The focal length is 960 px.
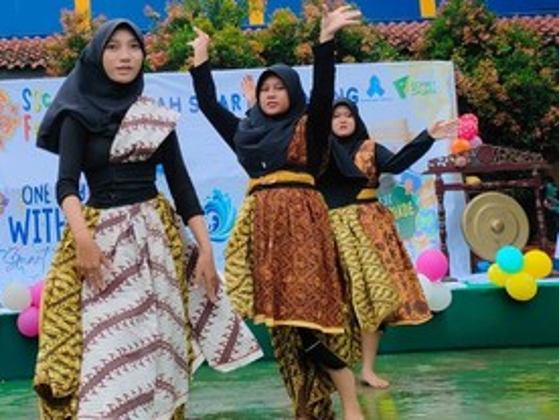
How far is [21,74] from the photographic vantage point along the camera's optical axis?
1195cm

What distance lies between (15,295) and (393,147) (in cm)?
367

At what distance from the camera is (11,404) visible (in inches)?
209

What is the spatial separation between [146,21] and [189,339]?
10451 mm

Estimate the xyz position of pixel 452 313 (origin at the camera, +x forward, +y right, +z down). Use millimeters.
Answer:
(7138, 1199, 715)

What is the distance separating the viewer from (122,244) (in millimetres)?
3018

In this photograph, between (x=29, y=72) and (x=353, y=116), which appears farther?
(x=29, y=72)

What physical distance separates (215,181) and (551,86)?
508 centimetres

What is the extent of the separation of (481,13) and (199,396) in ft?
25.1

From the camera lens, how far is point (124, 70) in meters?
3.08

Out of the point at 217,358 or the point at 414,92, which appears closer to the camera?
the point at 217,358

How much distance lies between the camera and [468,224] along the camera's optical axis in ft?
28.8

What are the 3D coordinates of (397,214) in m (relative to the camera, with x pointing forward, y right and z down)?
(8.38, 0.98, 0.02)

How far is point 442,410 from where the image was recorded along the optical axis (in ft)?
15.0

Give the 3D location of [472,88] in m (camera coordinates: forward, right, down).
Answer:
(11.05, 2.12, -1.37)

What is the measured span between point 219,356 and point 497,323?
4.32m

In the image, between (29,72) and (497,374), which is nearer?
(497,374)

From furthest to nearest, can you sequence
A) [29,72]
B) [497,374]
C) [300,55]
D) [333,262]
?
[29,72]
[300,55]
[497,374]
[333,262]

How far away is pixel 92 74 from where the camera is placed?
3.12 metres

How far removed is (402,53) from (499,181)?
335 centimetres

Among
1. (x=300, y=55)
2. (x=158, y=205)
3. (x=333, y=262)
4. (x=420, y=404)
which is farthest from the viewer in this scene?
(x=300, y=55)

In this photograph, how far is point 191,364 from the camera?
10.5 ft

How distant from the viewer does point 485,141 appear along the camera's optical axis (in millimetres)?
11451
